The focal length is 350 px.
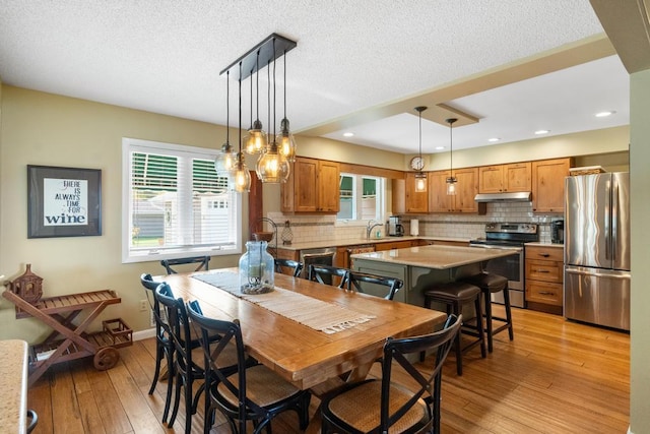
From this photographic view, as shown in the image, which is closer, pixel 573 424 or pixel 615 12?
pixel 615 12

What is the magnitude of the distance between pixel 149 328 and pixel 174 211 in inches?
50.2

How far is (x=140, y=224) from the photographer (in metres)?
3.69

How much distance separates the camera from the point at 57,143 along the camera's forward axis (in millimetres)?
3137

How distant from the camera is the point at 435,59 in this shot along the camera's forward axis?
2461mm

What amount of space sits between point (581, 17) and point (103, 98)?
12.3ft

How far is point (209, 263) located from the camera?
4078 mm

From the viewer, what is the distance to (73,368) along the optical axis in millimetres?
2947

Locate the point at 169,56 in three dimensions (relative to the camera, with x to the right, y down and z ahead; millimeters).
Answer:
(-1090, -1122, 2416)

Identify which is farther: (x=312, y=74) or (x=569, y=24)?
(x=312, y=74)

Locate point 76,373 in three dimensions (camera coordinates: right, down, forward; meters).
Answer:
(-2.05, 1.29, 2.85)

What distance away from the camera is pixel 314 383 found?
129 cm

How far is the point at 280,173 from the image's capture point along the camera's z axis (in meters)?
2.28

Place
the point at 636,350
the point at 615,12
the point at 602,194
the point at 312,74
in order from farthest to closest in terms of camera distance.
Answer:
the point at 602,194
the point at 312,74
the point at 636,350
the point at 615,12

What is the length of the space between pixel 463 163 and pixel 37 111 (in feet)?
19.1

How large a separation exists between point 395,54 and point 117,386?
3.19 meters

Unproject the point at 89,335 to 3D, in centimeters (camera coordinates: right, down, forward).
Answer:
(-220, 111, 324)

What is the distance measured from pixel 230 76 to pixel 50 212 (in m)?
2.05

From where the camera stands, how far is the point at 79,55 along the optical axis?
7.86ft

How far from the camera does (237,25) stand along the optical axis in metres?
2.04

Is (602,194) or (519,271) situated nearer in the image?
(602,194)

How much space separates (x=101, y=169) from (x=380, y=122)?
3.12 metres

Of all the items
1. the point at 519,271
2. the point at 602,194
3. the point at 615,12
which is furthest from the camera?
the point at 519,271
